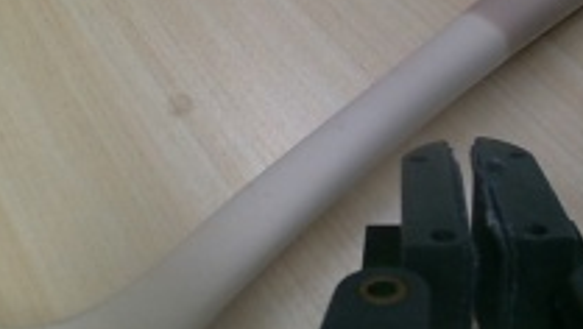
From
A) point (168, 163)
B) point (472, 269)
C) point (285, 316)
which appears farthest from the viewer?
point (168, 163)

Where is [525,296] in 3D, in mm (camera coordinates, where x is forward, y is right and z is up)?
(69, 28, -16)

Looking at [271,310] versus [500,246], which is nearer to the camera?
[500,246]

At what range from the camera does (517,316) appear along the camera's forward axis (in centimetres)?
7.0

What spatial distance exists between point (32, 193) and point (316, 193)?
65 mm

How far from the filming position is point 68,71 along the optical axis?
6.34 inches

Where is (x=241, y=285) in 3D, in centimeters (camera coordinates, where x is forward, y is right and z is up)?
(12.1, -0.9, -2.3)

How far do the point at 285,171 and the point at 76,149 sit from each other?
53 mm

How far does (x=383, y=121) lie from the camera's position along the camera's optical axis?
12.7 centimetres

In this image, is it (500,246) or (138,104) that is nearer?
(500,246)

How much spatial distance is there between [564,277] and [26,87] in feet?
0.45

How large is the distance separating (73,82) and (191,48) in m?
0.03

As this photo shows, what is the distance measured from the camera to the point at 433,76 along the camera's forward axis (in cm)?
12.8

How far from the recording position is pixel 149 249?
0.13 m

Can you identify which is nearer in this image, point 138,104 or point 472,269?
point 472,269

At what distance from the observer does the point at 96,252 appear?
136 mm

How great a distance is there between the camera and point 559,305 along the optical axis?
0.220ft

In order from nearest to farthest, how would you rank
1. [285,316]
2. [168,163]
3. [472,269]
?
[472,269] < [285,316] < [168,163]

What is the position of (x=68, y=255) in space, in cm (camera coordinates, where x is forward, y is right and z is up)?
(13.6, -4.5, -1.9)

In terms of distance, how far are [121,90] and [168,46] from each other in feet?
0.05

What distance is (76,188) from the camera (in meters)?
0.14

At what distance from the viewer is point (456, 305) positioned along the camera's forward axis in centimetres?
6.9

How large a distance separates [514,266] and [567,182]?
64 millimetres
